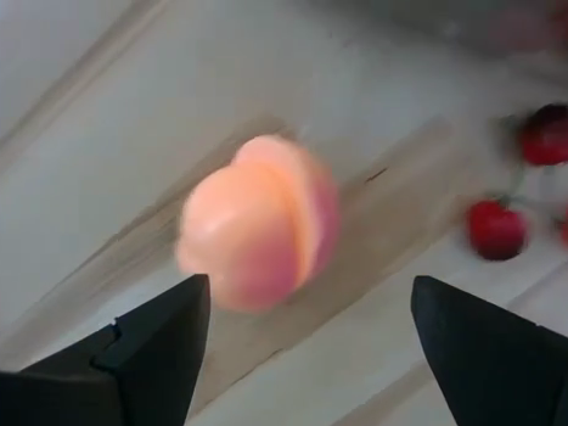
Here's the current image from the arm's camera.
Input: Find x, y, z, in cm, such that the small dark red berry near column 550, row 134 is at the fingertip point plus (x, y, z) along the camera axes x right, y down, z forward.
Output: 9.0, -5.1, 3.3
